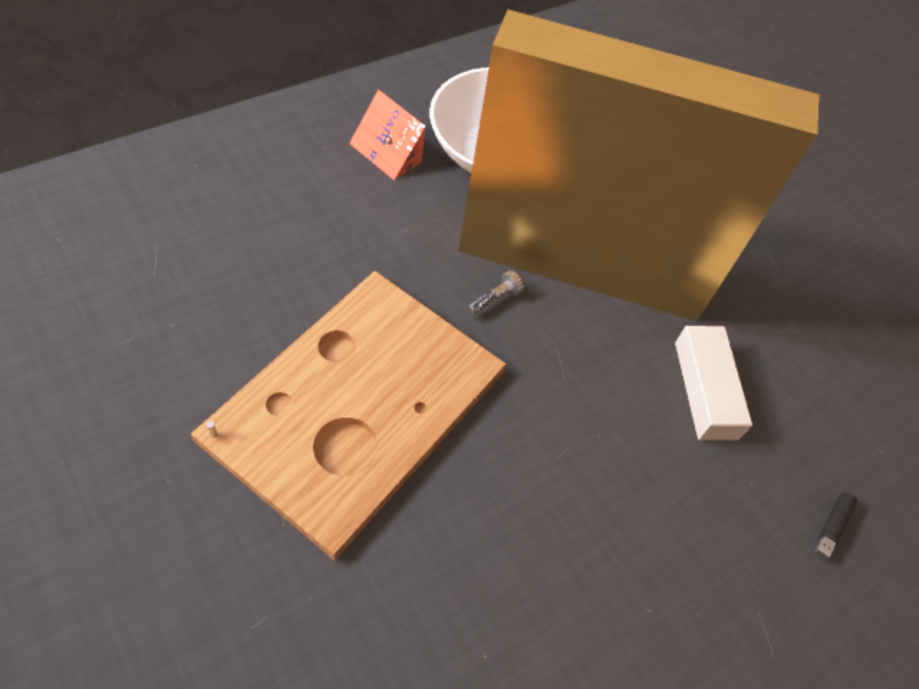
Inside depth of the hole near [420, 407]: 5 mm
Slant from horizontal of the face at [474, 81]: 65 degrees
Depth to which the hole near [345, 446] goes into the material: 9 mm
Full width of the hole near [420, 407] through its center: 9 mm
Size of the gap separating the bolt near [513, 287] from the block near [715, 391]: 123 mm
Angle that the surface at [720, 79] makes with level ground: 0 degrees
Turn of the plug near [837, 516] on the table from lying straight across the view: 53 degrees
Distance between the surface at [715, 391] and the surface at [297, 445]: 290 mm
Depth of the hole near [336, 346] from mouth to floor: 9 mm
